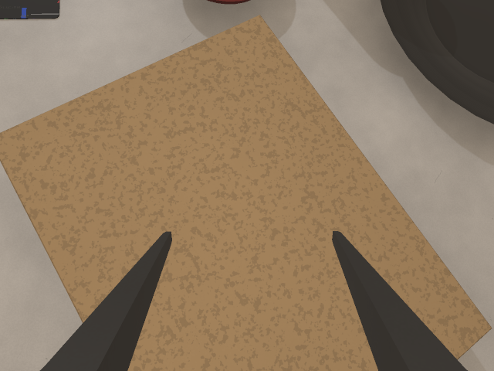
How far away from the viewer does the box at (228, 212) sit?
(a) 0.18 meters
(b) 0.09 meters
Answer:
(a)
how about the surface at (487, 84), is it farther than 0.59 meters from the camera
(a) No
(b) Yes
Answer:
(a)
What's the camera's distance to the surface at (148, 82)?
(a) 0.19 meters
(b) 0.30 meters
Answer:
(a)
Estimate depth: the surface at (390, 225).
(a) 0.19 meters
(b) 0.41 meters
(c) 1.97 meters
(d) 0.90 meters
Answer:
(a)
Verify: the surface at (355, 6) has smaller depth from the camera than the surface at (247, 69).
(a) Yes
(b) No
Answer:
(b)
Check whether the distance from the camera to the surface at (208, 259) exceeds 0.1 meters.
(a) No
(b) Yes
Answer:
(b)
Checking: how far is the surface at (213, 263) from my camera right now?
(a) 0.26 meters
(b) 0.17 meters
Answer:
(b)
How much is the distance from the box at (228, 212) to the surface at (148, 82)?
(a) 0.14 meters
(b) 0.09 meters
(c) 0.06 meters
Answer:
(b)
